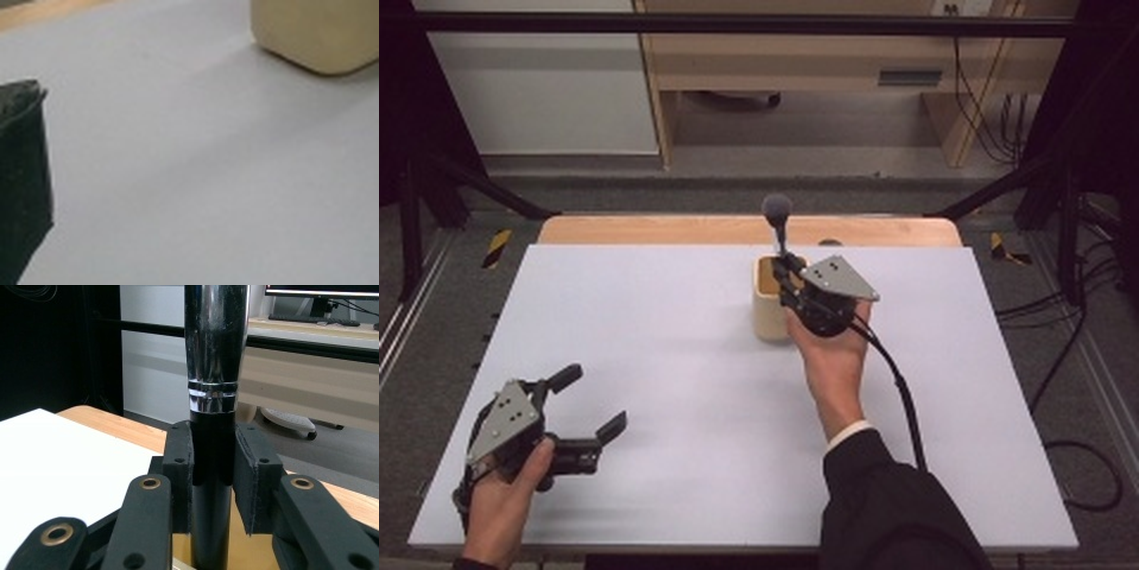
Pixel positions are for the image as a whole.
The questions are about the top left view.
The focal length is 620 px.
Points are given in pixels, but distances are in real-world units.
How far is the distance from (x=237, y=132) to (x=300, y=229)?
0.254ft

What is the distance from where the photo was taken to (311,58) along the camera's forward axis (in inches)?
13.85

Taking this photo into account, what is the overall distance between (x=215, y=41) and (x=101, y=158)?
141 millimetres

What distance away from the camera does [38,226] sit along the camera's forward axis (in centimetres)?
9.9

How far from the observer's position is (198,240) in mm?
254

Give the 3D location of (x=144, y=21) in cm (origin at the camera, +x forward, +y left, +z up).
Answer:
(44.4, 3.2, 8.7)

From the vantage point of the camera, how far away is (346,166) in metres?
0.287

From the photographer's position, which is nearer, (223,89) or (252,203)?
(252,203)

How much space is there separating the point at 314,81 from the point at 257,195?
4.37 inches

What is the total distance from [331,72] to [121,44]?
0.145m

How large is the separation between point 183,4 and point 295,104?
16.9 centimetres

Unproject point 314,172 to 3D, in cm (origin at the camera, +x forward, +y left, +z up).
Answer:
(28.6, -5.9, -1.4)

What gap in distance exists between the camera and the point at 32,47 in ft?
1.374

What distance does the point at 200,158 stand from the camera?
0.301 metres

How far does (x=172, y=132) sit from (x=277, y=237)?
9.3 centimetres

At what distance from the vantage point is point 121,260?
24.9 cm

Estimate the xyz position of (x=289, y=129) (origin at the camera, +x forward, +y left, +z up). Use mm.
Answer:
(316, -52, 7)

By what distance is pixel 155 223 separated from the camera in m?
0.265

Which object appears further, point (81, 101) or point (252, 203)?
point (81, 101)

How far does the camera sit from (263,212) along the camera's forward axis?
0.265m
